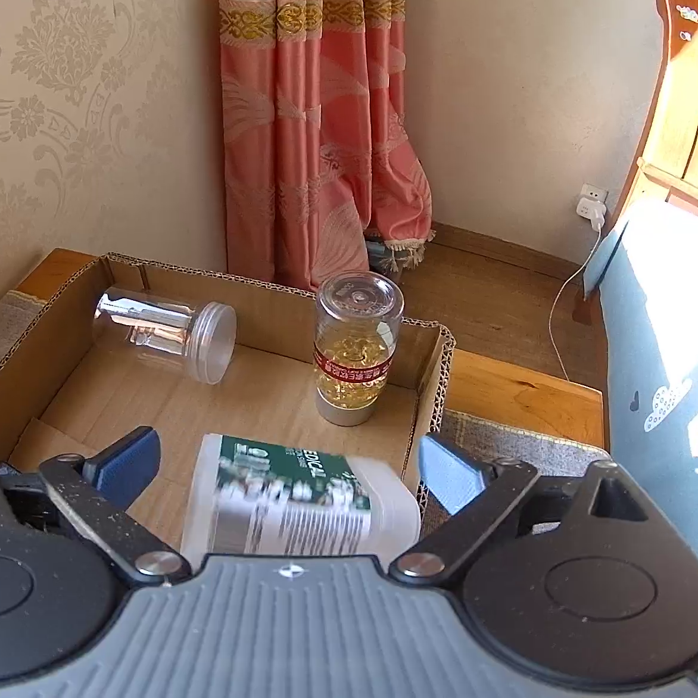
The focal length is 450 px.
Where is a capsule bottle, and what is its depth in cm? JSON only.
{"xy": [354, 350], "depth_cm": 23.0}
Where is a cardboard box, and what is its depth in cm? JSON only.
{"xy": [431, 395], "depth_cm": 23.3}
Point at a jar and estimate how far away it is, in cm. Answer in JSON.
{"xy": [166, 332], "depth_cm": 27.7}
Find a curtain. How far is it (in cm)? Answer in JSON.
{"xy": [312, 121], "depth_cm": 69.3}
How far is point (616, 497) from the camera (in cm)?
6.7
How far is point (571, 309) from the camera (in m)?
1.12
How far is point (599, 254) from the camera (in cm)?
94.4
